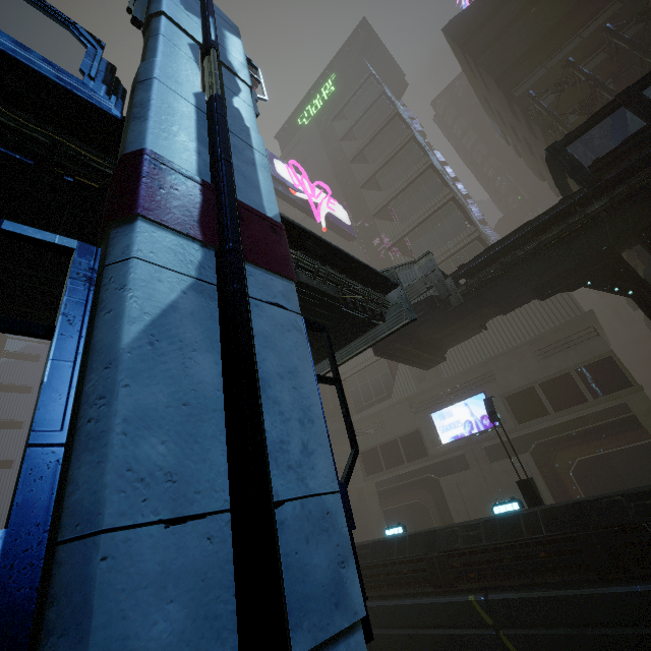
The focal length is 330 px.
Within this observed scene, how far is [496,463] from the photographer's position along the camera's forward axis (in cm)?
2578

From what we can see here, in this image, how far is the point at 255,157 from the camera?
5.44 meters

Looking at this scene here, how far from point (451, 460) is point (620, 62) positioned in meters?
32.6

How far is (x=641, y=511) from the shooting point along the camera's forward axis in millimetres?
10188

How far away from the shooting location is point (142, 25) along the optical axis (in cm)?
616

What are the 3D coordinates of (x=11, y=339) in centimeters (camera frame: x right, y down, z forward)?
(-5501, 241, 5706)

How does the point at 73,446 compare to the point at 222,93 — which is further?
the point at 222,93

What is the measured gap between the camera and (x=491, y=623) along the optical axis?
1156 cm

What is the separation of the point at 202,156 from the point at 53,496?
13.3 ft

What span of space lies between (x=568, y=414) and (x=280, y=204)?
6148 cm

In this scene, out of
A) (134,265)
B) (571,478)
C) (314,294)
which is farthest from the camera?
(571,478)

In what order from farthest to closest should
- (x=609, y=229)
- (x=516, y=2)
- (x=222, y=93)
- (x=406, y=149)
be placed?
(x=406, y=149) > (x=516, y=2) > (x=609, y=229) > (x=222, y=93)

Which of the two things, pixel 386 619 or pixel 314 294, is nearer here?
pixel 314 294

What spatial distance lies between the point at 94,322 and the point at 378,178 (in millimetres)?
46733

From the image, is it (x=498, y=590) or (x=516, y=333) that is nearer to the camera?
(x=498, y=590)

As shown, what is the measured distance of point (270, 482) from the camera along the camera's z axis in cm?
259

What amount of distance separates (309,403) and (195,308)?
1442mm

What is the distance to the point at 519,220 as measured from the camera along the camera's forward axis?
68.6 meters

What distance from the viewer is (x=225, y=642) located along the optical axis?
6.10ft

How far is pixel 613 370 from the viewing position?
22.4 metres

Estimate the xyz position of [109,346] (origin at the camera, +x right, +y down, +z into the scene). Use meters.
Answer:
(-1.55, 0.15, 2.34)

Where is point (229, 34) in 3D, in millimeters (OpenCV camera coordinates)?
(-2356, -7142, 7977)

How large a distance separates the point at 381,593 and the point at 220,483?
17.5m
